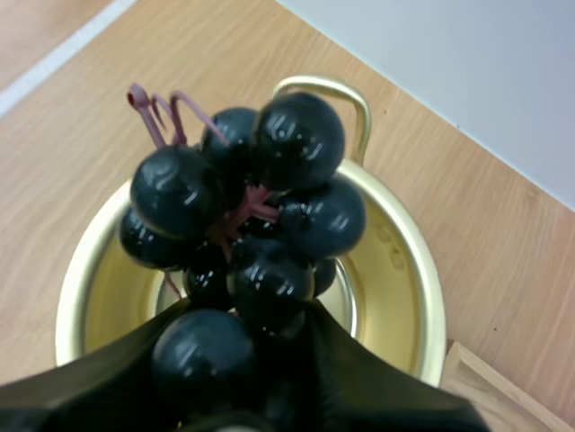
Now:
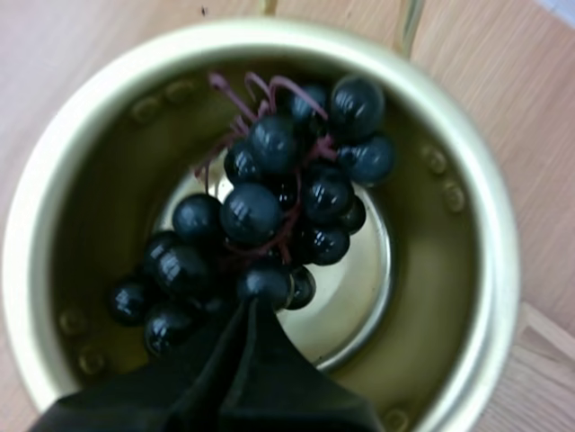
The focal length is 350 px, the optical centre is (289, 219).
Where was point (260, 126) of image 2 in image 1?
moved
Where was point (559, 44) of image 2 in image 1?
[463, 151]
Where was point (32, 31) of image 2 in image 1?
[63, 123]
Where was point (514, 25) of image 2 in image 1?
[433, 136]
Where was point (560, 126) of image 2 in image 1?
[471, 208]
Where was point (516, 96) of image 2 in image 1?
[438, 186]
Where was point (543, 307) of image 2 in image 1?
[472, 348]
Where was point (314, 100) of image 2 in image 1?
moved
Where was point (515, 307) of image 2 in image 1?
[442, 335]
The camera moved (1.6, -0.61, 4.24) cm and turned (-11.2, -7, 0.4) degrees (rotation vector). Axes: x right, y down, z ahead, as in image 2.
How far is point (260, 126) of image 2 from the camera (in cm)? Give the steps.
Same point in image 1: it moved, so can't triangulate
Depth by eye ~ 11.8 cm
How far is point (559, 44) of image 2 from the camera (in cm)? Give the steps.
Same point in image 1: (463, 151)
Lens distortion: small
With the camera's turn undone = (463, 151) rotated by (11.2, 7, -0.4) degrees = (533, 66)
Shift in x = 533 - 559 = -26 px
Pixels from centre = 533 - 289 = 244 px
Depth = (focal length * move right - pixels from centre * move ahead) / shift = (350 * 1.6 - 244 * 4.24) / (-26) = (560 - 1034.56) / (-26) = -474.56 / (-26) = 18.3 cm
